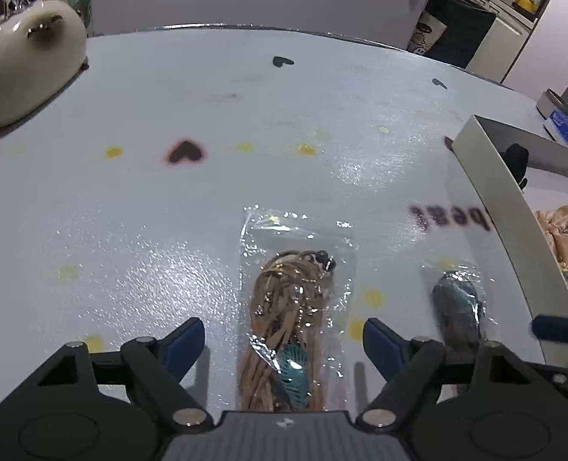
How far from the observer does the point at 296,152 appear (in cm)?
26.9

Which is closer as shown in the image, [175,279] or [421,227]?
[175,279]

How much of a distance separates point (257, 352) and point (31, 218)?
19.5 centimetres

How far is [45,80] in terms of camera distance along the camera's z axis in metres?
0.239

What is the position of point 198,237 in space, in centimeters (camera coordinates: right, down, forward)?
(-5.6, 0.4, 20.7)

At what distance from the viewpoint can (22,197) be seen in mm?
195

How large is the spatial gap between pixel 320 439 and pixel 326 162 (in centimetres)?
24.0

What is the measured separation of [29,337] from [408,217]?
293 mm

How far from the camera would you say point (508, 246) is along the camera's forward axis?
254 millimetres

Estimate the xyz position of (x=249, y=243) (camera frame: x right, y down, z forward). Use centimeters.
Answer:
(-2.3, 0.8, 21.1)

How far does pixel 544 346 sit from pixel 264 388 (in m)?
0.251

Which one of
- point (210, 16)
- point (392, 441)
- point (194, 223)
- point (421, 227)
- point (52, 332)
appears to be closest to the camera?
point (392, 441)

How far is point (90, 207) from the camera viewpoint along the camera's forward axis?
203 mm

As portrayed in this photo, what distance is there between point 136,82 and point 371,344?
13.11 inches

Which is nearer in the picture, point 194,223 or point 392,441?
point 392,441

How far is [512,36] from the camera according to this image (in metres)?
1.415

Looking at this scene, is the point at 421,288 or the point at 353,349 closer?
the point at 353,349

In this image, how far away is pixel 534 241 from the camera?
218 mm

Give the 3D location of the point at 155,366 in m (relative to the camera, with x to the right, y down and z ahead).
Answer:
(-0.036, 0.038, 0.079)

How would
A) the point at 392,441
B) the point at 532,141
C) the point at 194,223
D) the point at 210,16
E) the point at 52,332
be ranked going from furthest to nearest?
the point at 210,16 > the point at 532,141 > the point at 194,223 > the point at 52,332 > the point at 392,441

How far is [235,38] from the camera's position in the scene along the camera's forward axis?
15.02 inches

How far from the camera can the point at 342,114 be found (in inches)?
12.43

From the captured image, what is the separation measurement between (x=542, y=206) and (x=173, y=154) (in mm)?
429
